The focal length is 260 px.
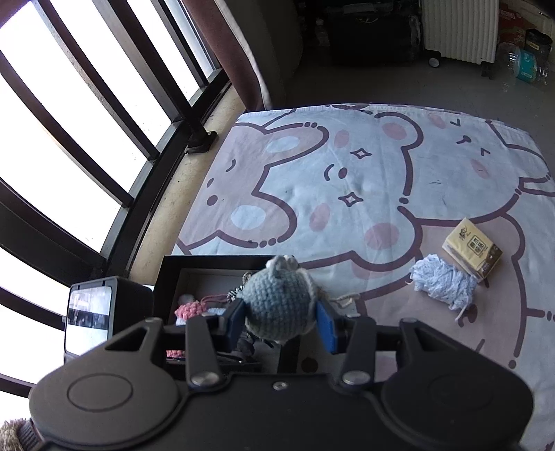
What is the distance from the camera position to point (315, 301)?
0.410 ft

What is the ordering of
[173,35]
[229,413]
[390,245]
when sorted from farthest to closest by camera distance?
[173,35] → [390,245] → [229,413]

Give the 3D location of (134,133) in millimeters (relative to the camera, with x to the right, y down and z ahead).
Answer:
(-305, -220, 433)

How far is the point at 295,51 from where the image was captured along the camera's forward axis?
827mm

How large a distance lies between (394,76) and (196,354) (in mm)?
1081

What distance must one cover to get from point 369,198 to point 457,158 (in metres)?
0.192

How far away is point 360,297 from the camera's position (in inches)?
11.81

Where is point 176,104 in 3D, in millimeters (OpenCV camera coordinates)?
(-256, -328, 520)

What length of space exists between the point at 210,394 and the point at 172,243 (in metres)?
0.511

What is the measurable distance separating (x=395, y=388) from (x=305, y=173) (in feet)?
1.309

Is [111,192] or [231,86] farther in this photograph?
[231,86]

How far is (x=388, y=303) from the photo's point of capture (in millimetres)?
286

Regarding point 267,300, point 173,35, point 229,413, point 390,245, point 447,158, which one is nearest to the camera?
point 229,413

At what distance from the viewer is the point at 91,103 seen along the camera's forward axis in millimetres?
332

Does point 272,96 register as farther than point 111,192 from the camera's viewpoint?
Yes

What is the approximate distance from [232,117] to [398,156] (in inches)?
20.01

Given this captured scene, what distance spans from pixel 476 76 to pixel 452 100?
1.066 ft

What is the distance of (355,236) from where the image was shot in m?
0.341

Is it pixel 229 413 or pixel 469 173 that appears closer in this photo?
pixel 229 413

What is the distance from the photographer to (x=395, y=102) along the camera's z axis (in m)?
0.704

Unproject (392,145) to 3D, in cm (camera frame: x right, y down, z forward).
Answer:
(19.1, -16.7, 40.1)

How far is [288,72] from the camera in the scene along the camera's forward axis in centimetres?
81.7

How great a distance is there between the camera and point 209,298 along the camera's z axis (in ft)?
1.130
